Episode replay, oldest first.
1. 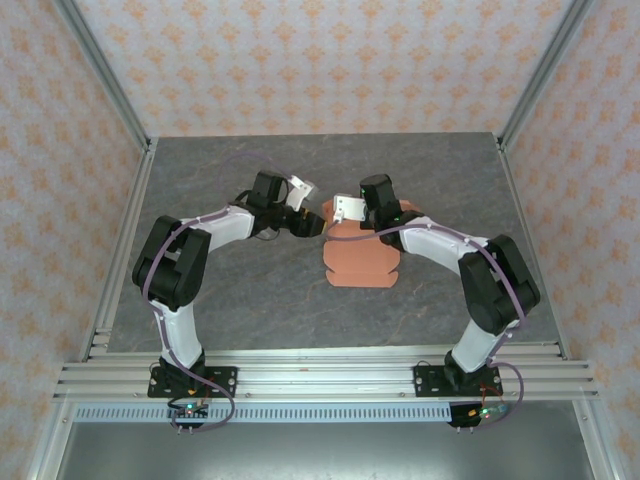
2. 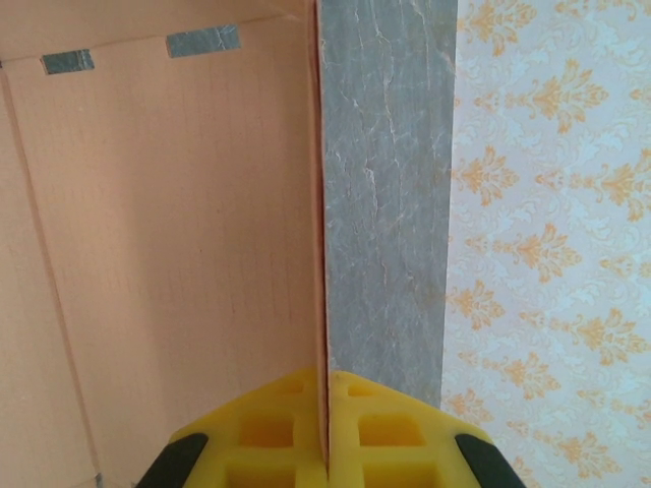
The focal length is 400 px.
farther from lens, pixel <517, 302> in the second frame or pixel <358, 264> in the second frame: pixel <517, 302> in the second frame
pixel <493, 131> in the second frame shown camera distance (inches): 15.1
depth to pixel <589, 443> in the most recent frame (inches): 16.2
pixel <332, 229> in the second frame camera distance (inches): 10.6
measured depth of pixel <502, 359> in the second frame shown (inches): 17.5
